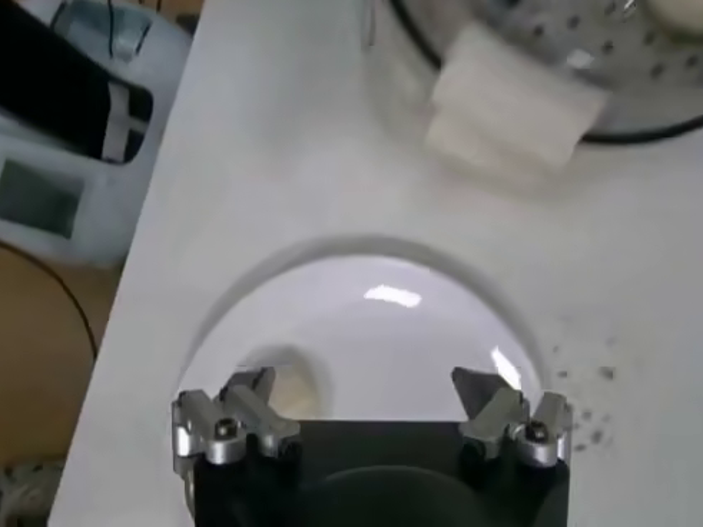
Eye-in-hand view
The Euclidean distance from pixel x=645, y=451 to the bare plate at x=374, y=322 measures 26.3 centimeters.
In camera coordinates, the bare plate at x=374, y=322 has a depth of 41.1 centimeters.
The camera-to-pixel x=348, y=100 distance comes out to 44.7 centimeters.
